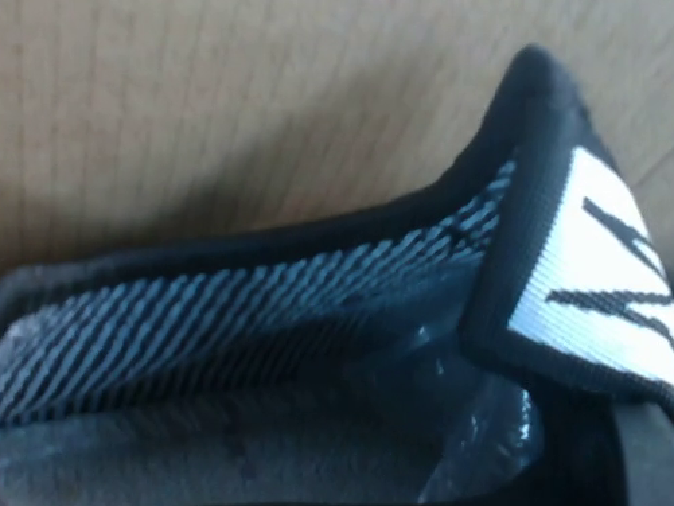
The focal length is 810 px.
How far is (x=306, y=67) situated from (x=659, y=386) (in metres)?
0.06

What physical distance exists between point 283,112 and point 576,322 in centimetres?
5.7

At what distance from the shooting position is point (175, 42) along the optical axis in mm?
107

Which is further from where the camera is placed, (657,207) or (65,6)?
(657,207)

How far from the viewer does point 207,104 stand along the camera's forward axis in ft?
0.39

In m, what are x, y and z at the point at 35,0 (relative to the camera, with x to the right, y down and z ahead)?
(-0.035, -0.029, 0.097)

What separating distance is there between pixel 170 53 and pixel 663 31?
0.08 meters

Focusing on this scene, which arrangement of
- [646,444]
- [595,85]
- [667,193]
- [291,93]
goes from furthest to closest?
[667,193], [595,85], [291,93], [646,444]

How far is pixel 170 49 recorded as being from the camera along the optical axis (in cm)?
10.8

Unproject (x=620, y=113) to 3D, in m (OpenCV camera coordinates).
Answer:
(0.053, -0.026, 0.154)

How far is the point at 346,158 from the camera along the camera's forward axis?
13.9 cm

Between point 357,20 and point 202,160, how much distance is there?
0.03m

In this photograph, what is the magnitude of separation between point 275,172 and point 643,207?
10.1 cm

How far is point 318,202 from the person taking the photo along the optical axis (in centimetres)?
14.8

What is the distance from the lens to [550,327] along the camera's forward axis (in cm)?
8.8

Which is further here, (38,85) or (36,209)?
(36,209)

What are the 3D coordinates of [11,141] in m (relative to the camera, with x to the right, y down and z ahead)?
(-0.045, -0.015, 0.115)

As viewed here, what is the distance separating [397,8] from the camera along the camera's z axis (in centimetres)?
11.3

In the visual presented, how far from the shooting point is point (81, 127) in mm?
116

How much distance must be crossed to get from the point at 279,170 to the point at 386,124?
1.9 centimetres

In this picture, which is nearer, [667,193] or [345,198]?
[345,198]

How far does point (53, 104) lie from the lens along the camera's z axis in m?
0.11

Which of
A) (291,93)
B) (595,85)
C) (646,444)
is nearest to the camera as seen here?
(646,444)
